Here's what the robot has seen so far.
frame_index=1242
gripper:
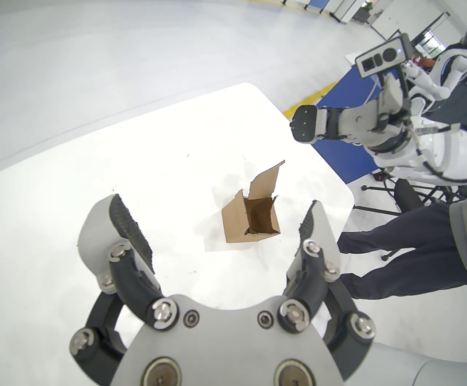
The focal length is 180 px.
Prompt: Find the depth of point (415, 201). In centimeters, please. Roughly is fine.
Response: Approx. 139 cm

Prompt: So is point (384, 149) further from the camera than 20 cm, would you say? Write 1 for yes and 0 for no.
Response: 1

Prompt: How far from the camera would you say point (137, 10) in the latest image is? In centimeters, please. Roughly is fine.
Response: Approx. 165 cm

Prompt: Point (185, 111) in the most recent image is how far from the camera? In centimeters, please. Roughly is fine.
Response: Approx. 48 cm

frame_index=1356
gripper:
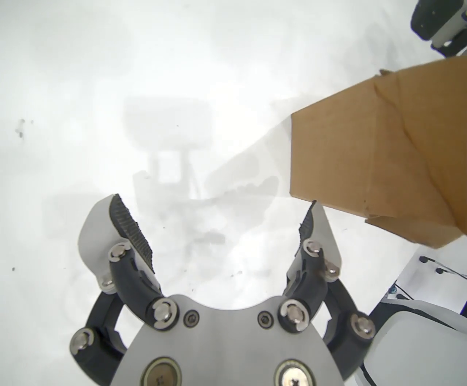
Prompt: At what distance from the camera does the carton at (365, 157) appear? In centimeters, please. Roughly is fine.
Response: Approx. 10 cm

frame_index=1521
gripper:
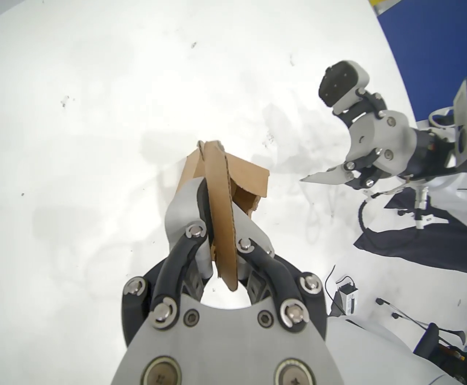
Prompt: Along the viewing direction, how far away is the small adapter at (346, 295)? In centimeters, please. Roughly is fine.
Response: Approx. 126 cm

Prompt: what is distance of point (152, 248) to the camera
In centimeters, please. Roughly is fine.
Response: Approx. 23 cm

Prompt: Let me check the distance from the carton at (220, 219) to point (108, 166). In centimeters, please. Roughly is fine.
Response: Approx. 18 cm

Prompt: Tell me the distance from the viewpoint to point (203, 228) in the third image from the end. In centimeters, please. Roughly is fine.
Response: Approx. 37 cm

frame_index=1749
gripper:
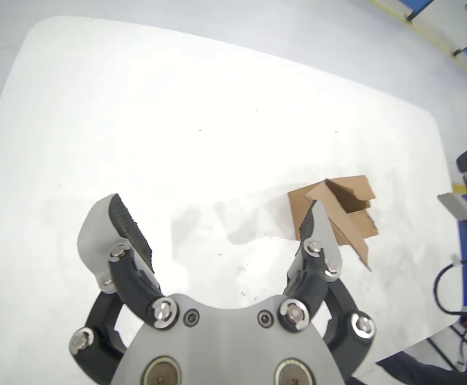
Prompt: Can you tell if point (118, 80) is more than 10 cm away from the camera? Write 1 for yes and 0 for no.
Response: 1

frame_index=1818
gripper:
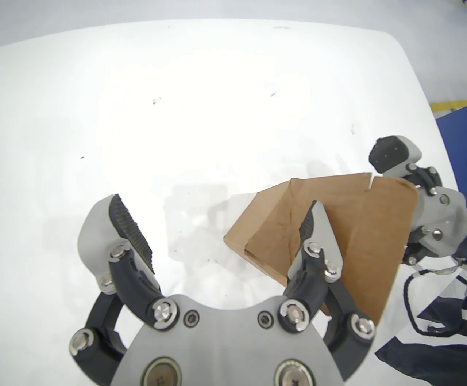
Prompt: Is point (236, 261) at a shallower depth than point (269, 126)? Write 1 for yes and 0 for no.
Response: 1

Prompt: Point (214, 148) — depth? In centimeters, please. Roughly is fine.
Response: Approx. 24 cm

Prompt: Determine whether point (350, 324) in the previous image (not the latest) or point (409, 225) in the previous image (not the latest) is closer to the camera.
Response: Point (350, 324) in the previous image (not the latest)

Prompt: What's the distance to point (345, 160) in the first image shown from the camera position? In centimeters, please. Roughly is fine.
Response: Approx. 126 cm

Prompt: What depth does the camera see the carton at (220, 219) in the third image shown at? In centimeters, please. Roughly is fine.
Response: Approx. 10 cm

